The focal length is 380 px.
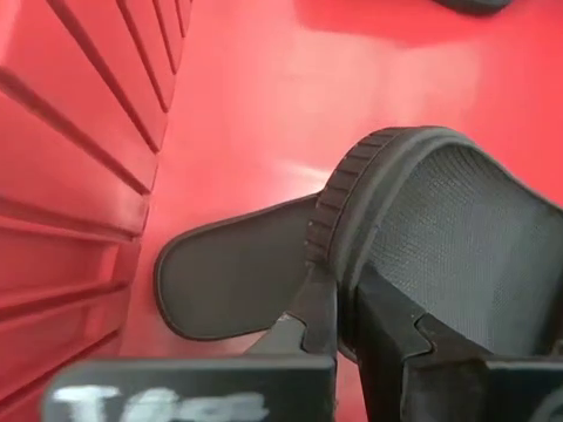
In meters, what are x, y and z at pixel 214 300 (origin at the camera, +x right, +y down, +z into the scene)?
(-0.045, 0.061, 0.263)

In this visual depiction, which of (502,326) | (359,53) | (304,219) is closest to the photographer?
(502,326)

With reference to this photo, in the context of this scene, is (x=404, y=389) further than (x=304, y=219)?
No

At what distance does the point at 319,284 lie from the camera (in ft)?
0.29

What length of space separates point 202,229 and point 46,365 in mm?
124

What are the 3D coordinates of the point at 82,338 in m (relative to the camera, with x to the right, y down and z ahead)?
(-0.107, 0.069, 0.213)

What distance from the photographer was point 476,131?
1.147 feet

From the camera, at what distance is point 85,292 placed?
0.653 feet

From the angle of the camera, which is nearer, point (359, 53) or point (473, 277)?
point (473, 277)

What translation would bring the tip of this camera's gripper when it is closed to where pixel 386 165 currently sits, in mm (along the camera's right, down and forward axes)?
(10, -31, -6)

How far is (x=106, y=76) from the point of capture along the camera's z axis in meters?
0.17

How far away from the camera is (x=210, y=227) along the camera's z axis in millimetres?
272

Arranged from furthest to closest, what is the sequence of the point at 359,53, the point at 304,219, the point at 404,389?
the point at 359,53 → the point at 304,219 → the point at 404,389

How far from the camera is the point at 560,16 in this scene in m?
0.39

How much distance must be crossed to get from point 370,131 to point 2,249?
0.899 feet

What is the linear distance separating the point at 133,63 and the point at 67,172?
7.8 centimetres

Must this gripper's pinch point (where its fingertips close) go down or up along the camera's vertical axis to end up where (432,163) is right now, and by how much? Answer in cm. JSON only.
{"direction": "up", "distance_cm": 3.4}

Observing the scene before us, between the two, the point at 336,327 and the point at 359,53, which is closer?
the point at 336,327

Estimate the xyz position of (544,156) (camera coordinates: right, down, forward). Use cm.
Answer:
(26.1, -5.4, 36.0)

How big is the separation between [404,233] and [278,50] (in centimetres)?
24.9

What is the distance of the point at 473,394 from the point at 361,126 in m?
0.31

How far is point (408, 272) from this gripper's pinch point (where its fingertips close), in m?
0.03

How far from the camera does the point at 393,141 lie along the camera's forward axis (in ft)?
0.35

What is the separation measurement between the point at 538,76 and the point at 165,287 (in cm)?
40.5

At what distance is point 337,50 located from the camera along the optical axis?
33.1 cm

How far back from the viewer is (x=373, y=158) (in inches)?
4.16

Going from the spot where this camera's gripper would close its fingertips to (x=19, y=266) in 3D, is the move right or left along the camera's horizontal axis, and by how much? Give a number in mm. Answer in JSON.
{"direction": "left", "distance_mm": 109}
